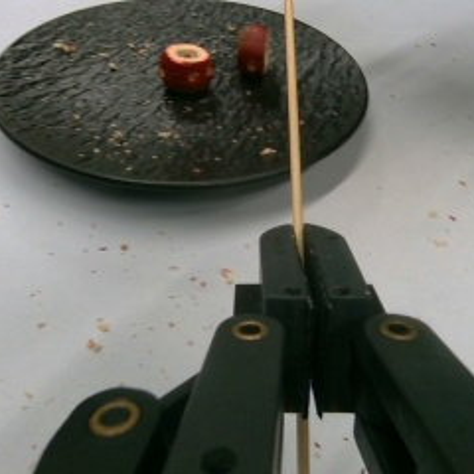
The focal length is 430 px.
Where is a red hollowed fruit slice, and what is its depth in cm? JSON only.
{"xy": [186, 64], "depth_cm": 23.7}
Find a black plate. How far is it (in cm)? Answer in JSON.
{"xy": [83, 107], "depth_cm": 22.8}
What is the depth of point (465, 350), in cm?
16.1
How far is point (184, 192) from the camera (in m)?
0.21
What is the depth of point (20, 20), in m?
0.32
